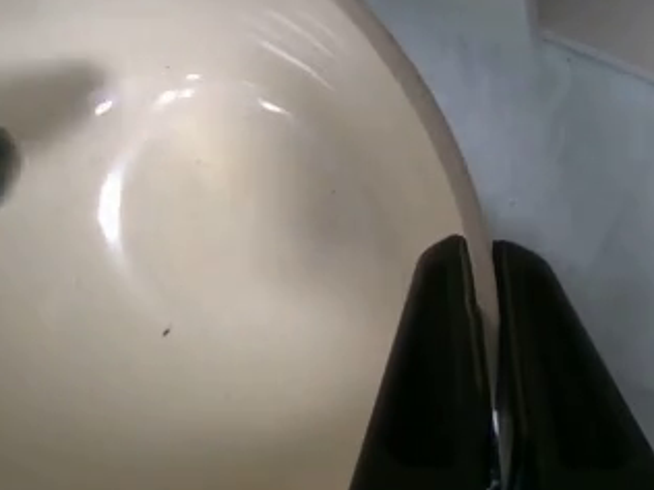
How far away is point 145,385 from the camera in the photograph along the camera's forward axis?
18.6 cm

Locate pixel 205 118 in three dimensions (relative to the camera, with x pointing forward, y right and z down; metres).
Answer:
(0.178, -0.029, -0.031)

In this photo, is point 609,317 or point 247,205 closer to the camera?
point 247,205

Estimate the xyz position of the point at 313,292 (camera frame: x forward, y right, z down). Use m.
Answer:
(0.173, -0.003, 0.012)

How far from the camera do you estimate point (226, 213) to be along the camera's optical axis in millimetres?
181

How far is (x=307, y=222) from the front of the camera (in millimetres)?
171

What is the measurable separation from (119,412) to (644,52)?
44.3 cm

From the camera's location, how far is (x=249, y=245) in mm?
180

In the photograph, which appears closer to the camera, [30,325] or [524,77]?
[30,325]

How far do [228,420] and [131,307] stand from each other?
41 millimetres

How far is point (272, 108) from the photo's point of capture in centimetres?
16.9

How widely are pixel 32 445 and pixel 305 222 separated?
3.46 inches

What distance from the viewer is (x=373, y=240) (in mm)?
160

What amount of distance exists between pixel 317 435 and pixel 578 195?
1.744ft

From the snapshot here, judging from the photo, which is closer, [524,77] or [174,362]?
[174,362]

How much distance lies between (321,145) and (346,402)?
2.43 inches

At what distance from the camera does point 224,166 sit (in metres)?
0.18

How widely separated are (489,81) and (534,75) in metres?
0.04

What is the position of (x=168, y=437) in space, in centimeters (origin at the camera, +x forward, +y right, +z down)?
(17.9, -4.0, 5.0)

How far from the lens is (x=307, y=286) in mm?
174

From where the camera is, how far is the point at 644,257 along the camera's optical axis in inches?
23.70
